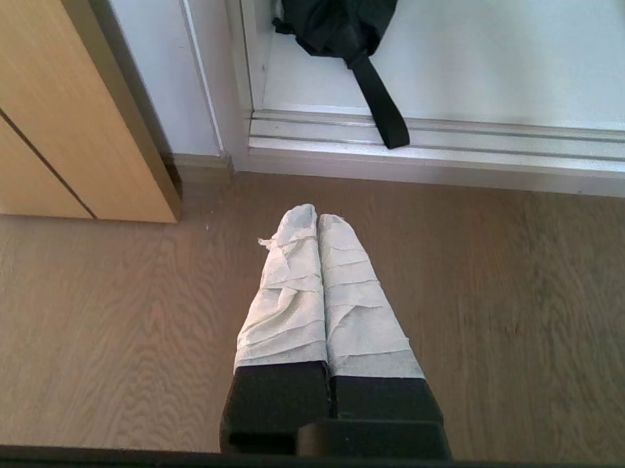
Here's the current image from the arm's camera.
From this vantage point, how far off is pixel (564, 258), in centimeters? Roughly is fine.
Measured from the camera, pixel (564, 258) is 81cm away.

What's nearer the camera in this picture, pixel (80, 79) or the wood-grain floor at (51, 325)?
In the depth comparison of pixel (80, 79) and the wood-grain floor at (51, 325), the closer one is pixel (80, 79).

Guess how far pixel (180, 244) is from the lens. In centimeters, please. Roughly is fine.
Pixel (180, 244) sits 78cm from the camera.

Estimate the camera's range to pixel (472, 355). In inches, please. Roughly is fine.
Pixel (472, 355) sits 29in from the camera.

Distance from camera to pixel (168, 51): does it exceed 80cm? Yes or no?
no

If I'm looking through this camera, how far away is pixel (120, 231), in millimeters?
Seen from the camera, pixel (120, 231) lies at a depth of 781mm.

